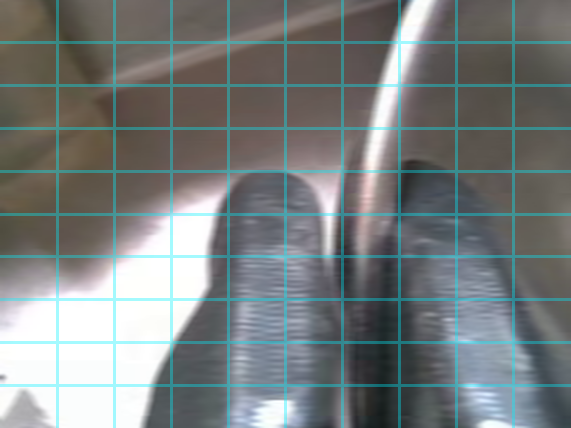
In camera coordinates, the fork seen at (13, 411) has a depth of 30.8 centimeters.
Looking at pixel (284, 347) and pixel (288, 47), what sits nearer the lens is pixel (284, 347).
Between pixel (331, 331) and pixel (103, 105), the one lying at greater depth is pixel (103, 105).
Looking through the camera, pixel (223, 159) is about 37.4 centimeters away.
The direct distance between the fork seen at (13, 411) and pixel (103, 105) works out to 17.9 centimeters.
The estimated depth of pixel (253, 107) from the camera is 38.9 centimeters.
